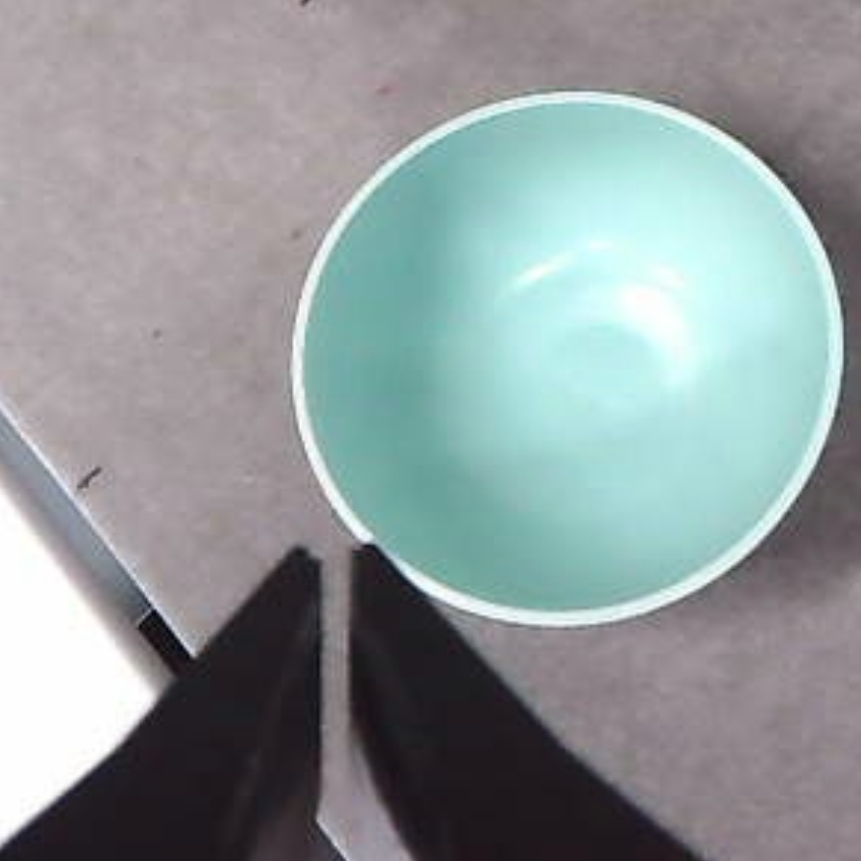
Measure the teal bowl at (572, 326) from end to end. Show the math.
Real size ~ 12.0 cm
Edge pixels: (294, 358), (841, 358)
Apparent size = 841 - 294 = 547 px
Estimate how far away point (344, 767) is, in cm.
33.2
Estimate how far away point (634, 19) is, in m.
0.37
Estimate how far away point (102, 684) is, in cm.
35.7
